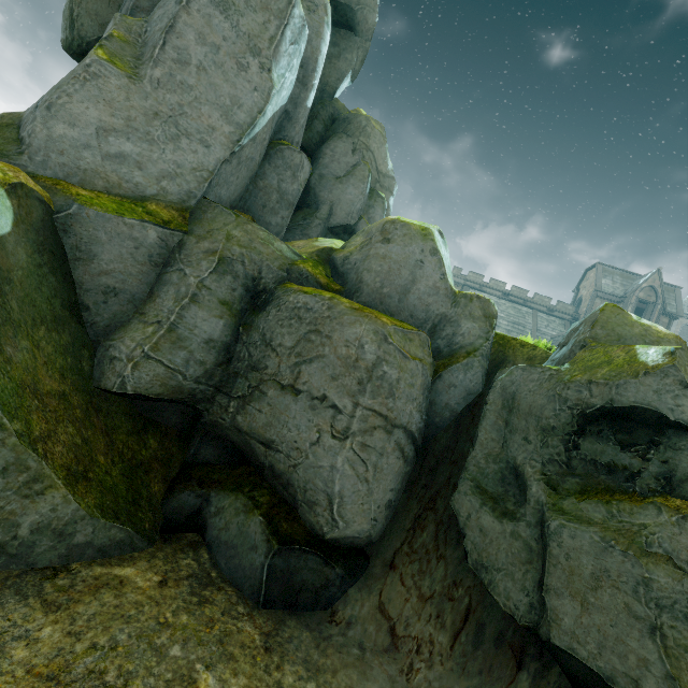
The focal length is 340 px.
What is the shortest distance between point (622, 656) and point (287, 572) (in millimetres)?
4990

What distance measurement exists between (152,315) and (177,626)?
17.8ft

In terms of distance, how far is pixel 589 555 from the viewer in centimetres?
440

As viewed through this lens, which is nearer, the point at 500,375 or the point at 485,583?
the point at 485,583

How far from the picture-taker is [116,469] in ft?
21.6

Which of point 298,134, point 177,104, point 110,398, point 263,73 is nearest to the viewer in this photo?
point 110,398

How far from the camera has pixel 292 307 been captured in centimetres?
759

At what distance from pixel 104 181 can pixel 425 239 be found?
24.7ft

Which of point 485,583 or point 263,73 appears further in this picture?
point 263,73

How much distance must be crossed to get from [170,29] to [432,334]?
31.3ft

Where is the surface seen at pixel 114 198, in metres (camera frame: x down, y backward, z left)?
(-3.27, -7.71, 5.15)

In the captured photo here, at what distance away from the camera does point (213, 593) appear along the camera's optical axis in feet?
19.9

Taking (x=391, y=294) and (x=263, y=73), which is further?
(x=263, y=73)

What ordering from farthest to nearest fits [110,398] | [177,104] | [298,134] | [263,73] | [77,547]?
[298,134] → [263,73] → [177,104] → [110,398] → [77,547]

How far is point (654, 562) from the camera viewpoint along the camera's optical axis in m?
3.98

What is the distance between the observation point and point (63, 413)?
5.96 meters

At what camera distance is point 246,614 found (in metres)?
5.93

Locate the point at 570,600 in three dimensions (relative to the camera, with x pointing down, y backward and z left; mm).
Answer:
(3307, -4438, -2919)

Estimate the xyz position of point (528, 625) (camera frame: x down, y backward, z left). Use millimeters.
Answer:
(3974, -4863, -2606)

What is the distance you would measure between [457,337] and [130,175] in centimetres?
864

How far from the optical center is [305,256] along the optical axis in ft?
31.8

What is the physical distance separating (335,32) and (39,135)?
13.4 m

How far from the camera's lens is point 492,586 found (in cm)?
544
